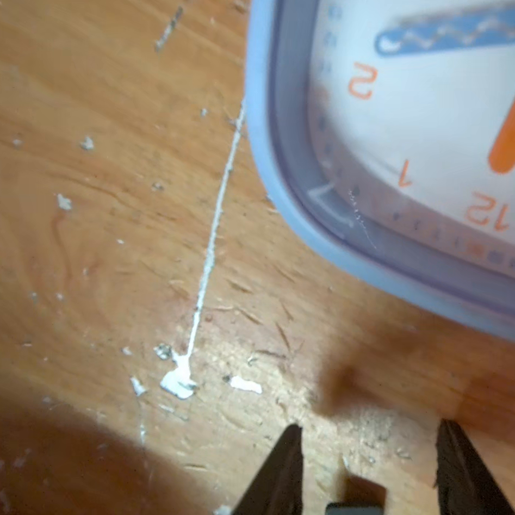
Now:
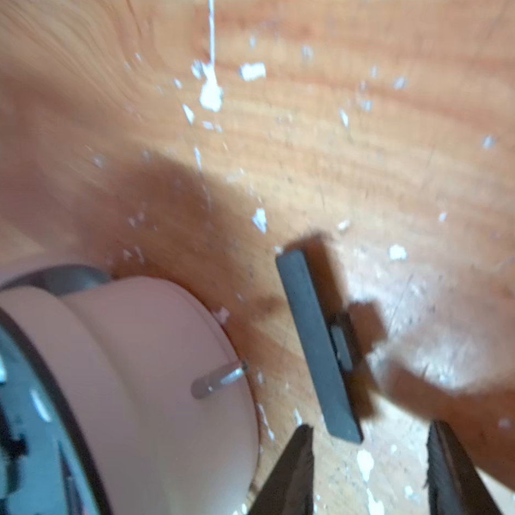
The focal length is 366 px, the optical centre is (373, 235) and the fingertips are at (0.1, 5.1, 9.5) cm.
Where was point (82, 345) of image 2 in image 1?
out of view
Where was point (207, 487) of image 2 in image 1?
out of view
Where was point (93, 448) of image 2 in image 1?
out of view
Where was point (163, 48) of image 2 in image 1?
[110, 308]
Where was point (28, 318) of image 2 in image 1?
out of view
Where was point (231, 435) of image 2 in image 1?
out of view
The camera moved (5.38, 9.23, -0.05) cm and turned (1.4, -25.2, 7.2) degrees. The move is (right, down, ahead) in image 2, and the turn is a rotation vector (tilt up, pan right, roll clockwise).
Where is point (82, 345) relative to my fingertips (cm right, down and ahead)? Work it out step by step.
Same point in image 1: out of view, so can't triangulate
Depth ≈ 10.5 cm
Right of the camera ≈ -8.4 cm
Down from the camera ≈ 3.0 cm
Offset = (right, down, depth) - fingertips = (-8.4, 3.0, 10.5) - (0.1, 5.1, 9.5) = (-8.5, -2.1, 1.0) cm
Between the fingers? no
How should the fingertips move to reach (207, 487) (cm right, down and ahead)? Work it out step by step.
Same point in image 1: out of view, so can't triangulate
Depth ≈ 11.8 cm
Right of the camera ≈ -5.4 cm
Down from the camera ≈ 7.6 cm
Offset = (right, down, depth) - fingertips = (-5.4, 7.6, 11.8) - (0.1, 5.1, 9.5) = (-5.5, 2.5, 2.3) cm
Between the fingers? no
